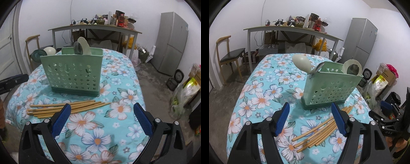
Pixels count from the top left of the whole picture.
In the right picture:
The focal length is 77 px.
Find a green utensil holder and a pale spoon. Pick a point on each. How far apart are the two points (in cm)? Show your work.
Green utensil holder: pixel (329, 87), depth ≈ 20.0 cm
Pale spoon: pixel (302, 64), depth ≈ 18.7 cm
Offset across the image ≈ 9.1 cm
Depth offset = 20.0 − 18.7 = 1.3 cm
Distance = √(offset across the image² + depth offset²) = √(9.1² + 1.3²) = 9.2 cm
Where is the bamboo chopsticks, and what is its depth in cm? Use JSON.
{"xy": [322, 128], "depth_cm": 19.1}
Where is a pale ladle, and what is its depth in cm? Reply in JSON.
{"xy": [352, 68], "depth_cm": 19.5}
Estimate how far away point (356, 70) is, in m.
0.195
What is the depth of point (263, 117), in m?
0.176
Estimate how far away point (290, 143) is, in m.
0.145
